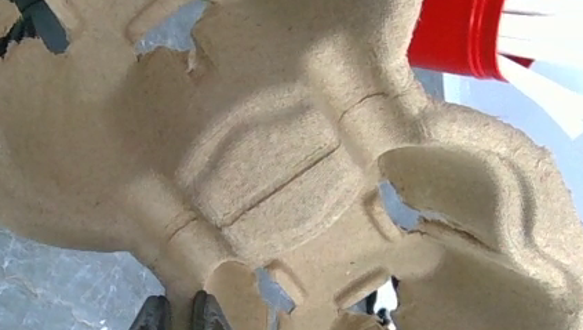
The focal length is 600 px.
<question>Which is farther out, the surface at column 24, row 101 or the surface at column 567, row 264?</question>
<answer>The surface at column 567, row 264 is more distant.</answer>
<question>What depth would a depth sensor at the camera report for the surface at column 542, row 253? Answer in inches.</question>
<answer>About 6.2 in.</answer>
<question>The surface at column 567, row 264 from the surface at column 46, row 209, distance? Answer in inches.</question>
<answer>Looks like 5.1 in.</answer>
